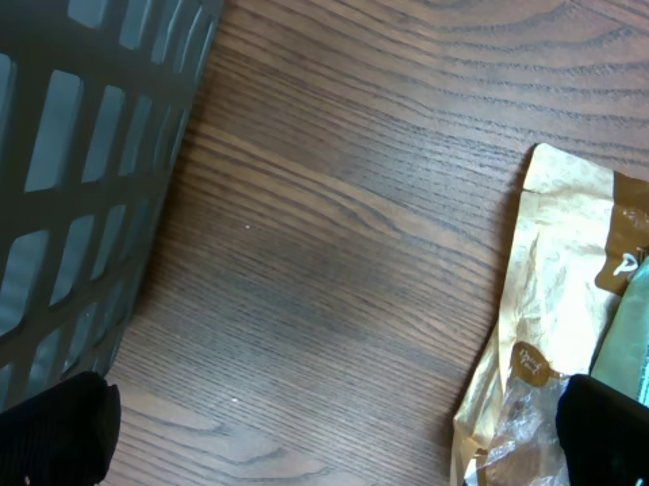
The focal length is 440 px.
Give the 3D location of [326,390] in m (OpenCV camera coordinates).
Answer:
(0.001, 0.087, 0.257)

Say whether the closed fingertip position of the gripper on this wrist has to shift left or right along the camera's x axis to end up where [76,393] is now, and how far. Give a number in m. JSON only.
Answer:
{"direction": "left", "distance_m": 0.046}

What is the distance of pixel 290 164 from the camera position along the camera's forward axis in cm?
23.4

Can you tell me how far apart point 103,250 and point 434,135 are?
0.165 m

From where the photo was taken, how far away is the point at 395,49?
22.1cm

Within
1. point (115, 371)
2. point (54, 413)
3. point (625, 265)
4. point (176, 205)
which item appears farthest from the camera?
point (115, 371)

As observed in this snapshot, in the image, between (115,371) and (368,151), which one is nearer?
(368,151)

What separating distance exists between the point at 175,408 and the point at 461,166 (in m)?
0.218

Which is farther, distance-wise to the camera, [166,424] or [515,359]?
[166,424]

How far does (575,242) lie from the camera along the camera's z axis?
0.209 metres

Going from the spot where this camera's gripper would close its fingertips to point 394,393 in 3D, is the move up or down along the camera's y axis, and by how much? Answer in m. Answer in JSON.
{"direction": "down", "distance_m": 0.054}

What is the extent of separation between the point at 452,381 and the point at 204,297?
150 mm

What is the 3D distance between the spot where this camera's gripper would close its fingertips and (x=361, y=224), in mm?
151

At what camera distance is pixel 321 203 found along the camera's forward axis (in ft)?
0.777

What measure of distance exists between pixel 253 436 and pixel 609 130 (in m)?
0.261

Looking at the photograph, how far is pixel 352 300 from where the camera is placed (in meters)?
0.246

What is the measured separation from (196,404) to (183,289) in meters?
0.072

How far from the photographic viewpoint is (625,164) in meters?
0.225

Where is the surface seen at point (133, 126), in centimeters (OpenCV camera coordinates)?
(-6.0, -3.7, 13.8)

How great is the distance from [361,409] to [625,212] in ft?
0.574

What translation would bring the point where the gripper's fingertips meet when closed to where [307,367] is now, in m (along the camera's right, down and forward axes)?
(-0.009, 0.039, 0.160)

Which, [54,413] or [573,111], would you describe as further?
[573,111]

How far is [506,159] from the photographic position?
0.228 meters

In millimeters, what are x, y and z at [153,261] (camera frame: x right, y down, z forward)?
(-97, 10, 247)

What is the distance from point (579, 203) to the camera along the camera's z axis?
8.38 inches

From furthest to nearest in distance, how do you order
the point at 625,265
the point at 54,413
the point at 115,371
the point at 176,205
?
the point at 115,371 > the point at 176,205 > the point at 625,265 > the point at 54,413

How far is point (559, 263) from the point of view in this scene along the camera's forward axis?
209mm
